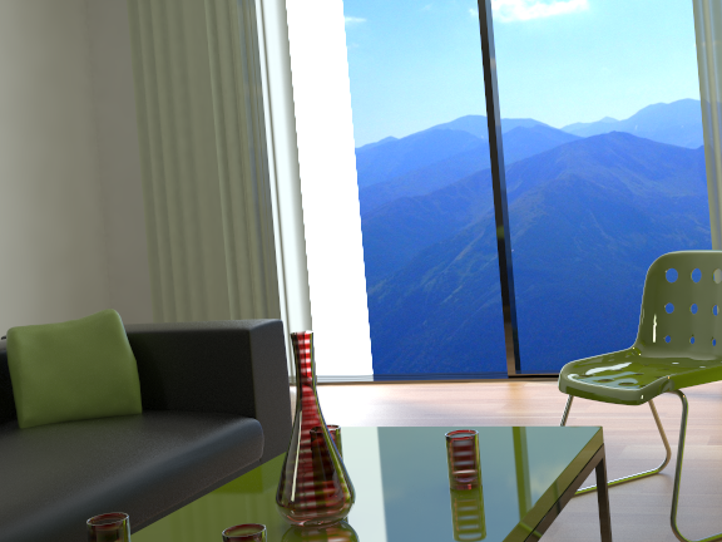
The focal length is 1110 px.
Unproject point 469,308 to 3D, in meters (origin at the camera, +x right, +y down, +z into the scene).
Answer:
(1.17, 0.40, 11.98)

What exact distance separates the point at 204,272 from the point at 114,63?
1.39 meters

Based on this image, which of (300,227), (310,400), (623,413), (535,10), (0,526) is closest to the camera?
(310,400)

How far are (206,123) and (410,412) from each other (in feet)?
6.82

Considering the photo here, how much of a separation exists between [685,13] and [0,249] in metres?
7.79

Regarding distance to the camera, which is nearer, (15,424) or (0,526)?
(0,526)

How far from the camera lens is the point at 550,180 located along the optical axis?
38.5ft

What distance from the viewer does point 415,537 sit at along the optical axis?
221 cm

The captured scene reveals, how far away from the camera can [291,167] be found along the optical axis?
6.01 m

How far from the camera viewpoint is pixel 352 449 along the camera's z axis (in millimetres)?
3010

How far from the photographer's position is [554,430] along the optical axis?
300 cm

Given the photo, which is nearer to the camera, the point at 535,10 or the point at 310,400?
the point at 310,400

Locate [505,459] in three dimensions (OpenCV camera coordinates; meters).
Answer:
(0.36, 0.46, 2.74)

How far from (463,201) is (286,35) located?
6.18 m

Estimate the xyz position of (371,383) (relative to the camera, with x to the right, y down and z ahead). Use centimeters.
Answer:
(6, 60, 606)

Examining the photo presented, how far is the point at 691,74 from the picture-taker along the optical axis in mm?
11151

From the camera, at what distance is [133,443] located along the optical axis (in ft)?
10.7

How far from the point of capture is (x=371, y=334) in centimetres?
1189

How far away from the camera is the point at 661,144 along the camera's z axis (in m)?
11.3

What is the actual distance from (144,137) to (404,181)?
5.75 meters

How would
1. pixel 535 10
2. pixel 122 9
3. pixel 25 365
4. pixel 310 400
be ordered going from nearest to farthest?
pixel 310 400, pixel 25 365, pixel 122 9, pixel 535 10

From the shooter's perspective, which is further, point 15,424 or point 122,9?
point 122,9

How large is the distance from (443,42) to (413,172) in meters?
1.44
